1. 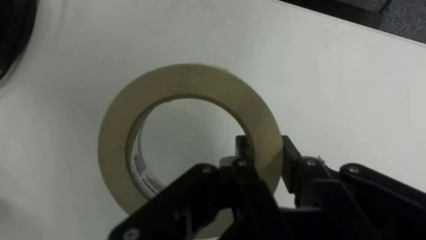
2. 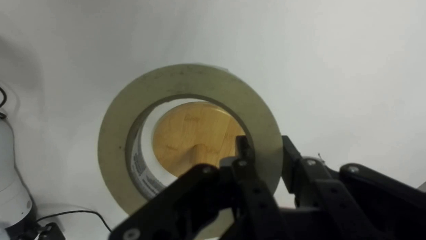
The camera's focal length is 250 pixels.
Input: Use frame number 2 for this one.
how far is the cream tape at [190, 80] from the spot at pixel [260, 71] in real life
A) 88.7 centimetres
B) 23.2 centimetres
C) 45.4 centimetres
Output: B
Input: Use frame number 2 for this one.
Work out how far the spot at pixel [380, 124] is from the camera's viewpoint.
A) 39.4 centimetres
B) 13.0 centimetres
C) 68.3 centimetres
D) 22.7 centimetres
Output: A
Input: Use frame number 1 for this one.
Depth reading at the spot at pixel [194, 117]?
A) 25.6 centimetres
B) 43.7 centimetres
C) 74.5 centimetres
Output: A
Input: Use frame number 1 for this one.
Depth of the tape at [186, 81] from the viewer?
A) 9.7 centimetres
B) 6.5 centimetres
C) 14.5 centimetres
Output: C
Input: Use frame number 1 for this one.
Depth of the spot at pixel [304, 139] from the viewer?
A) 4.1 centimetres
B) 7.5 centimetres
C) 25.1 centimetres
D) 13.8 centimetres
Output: C
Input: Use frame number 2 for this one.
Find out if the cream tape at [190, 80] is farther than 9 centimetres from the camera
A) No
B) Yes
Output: B
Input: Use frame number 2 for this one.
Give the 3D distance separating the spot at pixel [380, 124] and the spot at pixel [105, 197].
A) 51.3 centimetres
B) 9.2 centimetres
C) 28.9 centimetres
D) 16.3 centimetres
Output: A
